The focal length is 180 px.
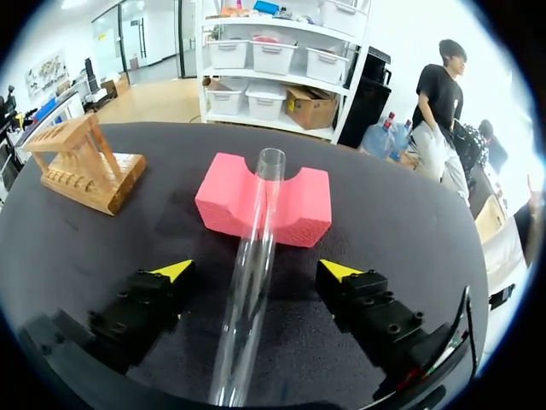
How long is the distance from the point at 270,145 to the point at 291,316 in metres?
0.169

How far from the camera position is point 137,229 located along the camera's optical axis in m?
0.120

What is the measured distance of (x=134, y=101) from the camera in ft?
6.772

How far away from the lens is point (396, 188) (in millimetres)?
180

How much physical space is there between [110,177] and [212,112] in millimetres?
1490

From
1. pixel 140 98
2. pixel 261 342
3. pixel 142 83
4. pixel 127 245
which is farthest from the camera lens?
pixel 142 83

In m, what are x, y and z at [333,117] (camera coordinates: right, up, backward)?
(0.608, 0.686, -1.328)

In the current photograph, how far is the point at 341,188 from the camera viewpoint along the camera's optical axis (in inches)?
6.60

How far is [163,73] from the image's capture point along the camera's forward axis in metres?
2.699

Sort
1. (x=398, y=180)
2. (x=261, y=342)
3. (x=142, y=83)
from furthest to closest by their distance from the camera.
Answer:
1. (x=142, y=83)
2. (x=398, y=180)
3. (x=261, y=342)

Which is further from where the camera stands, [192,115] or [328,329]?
[192,115]

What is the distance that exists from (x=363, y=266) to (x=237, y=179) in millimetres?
116

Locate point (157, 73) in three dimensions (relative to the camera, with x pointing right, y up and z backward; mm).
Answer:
(-2257, 2699, -2708)

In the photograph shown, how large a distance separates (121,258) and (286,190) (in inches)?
5.37

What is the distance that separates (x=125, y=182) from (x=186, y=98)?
2.467m

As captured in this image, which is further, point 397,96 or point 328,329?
point 397,96

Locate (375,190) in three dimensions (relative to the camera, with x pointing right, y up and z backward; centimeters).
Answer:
(12.7, 1.0, -17.3)

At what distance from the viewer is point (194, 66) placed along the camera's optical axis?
2507mm

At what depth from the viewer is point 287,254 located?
122 millimetres

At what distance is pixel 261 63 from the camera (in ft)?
3.143

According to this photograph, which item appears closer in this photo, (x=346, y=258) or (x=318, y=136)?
(x=346, y=258)

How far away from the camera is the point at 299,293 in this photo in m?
0.106

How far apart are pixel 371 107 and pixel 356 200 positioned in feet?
4.979
